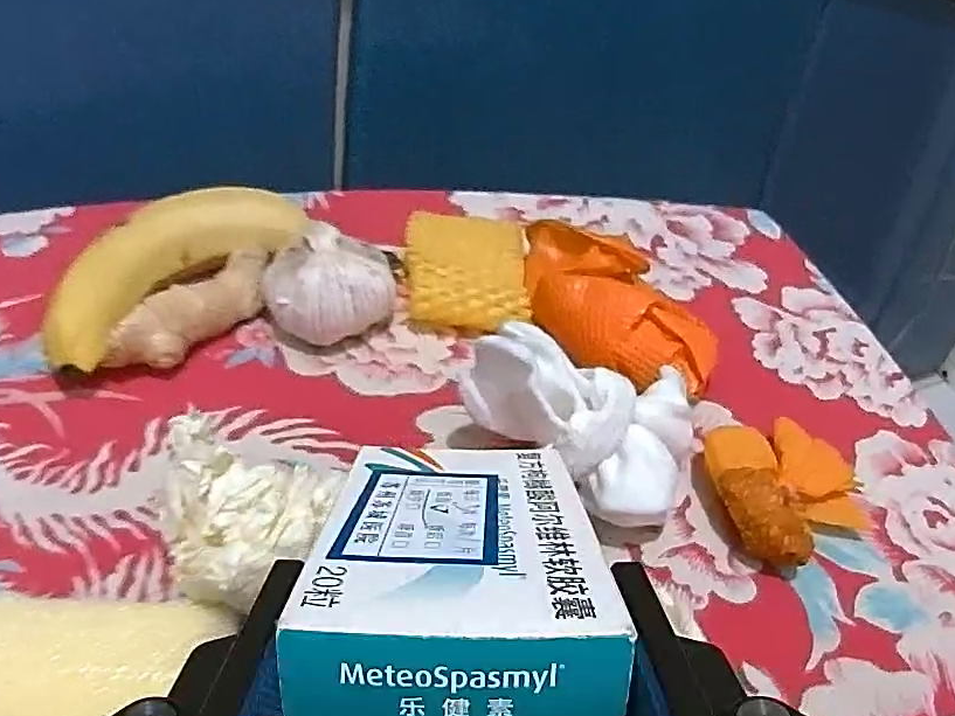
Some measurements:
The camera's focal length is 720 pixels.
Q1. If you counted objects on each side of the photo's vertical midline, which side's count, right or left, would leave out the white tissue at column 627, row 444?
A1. left

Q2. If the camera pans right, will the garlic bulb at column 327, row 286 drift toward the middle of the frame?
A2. no

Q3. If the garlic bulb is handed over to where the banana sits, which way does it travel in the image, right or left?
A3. left

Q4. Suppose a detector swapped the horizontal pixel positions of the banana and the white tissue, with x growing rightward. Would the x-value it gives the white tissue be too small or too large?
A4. too small

